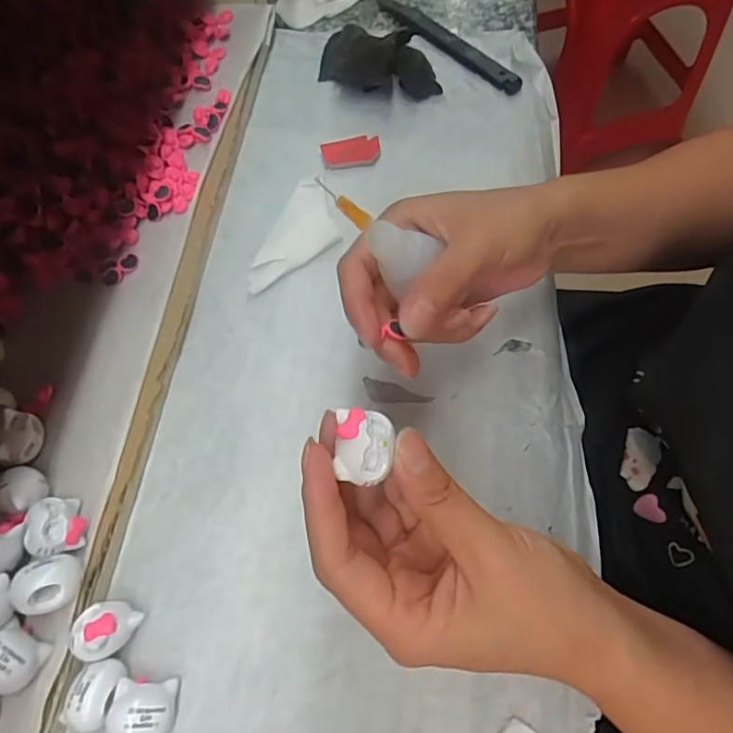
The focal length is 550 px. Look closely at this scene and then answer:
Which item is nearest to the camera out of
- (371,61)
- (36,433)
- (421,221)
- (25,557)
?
(421,221)

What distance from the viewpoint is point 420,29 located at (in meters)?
0.40

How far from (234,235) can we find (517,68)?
0.24 meters

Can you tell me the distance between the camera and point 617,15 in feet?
2.89

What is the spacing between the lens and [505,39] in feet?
1.30

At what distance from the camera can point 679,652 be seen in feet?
0.72

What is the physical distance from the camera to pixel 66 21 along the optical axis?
384 millimetres

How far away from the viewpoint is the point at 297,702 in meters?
0.26

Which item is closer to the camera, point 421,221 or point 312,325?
point 421,221

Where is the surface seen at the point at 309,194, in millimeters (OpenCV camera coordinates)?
(-36, -112, 348)

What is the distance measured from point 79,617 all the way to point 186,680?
2.13 inches

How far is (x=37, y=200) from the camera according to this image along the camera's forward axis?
323 millimetres

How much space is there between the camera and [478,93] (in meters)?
0.38

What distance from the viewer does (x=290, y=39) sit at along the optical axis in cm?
41.3

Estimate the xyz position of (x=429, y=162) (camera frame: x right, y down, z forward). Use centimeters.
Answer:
(4.4, -14.1, 36.2)

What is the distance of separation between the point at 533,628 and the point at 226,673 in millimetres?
152

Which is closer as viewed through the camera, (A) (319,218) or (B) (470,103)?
(A) (319,218)

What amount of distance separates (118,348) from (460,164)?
0.802 ft

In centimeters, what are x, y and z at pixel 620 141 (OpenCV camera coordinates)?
(58.5, -51.6, 115.9)

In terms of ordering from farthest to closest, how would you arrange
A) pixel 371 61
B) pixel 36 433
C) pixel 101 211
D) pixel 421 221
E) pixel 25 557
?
1. pixel 371 61
2. pixel 101 211
3. pixel 36 433
4. pixel 25 557
5. pixel 421 221

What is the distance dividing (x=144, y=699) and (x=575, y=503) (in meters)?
0.21

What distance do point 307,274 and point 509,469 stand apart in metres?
0.16

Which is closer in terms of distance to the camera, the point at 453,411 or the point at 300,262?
the point at 453,411
